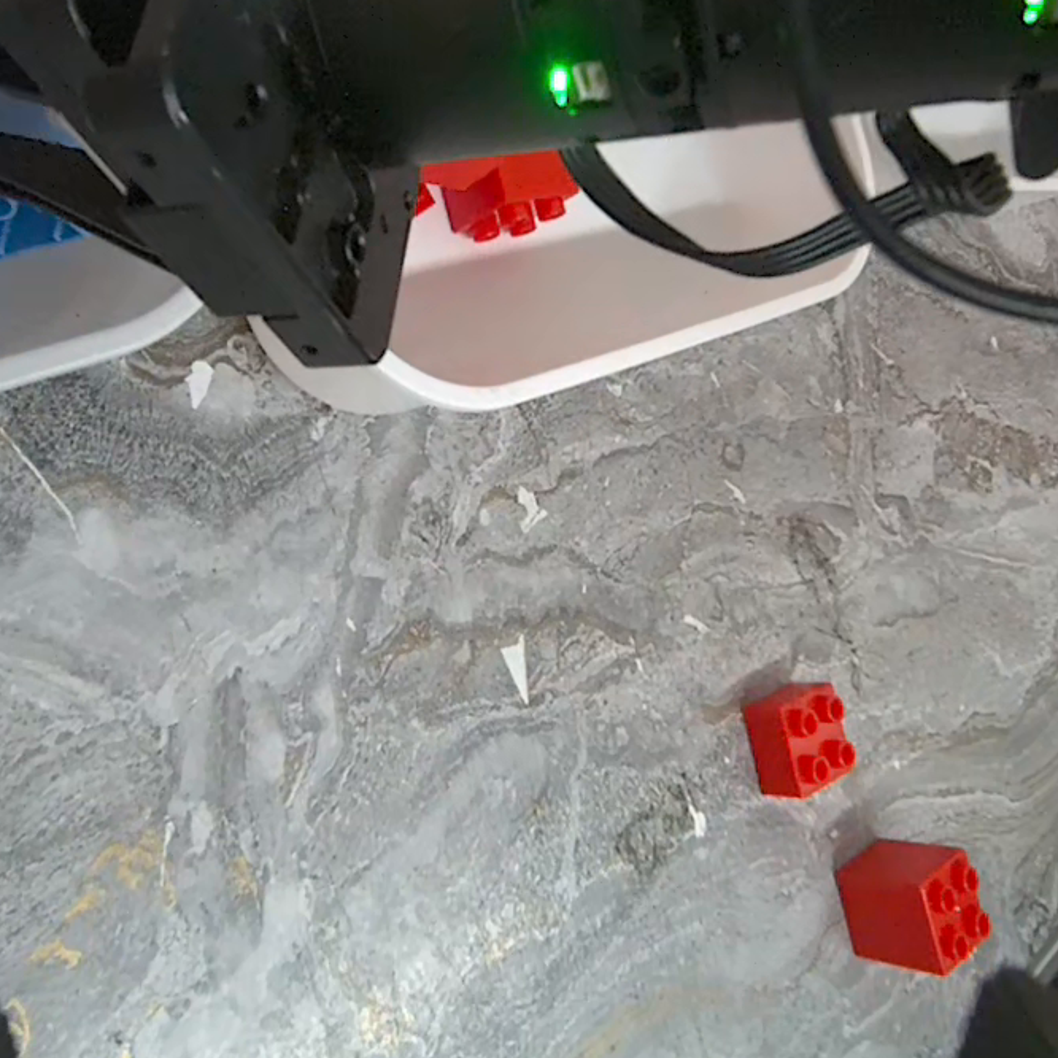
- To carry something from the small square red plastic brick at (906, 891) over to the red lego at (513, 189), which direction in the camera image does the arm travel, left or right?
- Left.
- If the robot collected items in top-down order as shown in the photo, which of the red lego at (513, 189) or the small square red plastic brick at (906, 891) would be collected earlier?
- The red lego.
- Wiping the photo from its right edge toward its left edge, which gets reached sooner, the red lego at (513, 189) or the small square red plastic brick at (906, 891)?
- The small square red plastic brick.
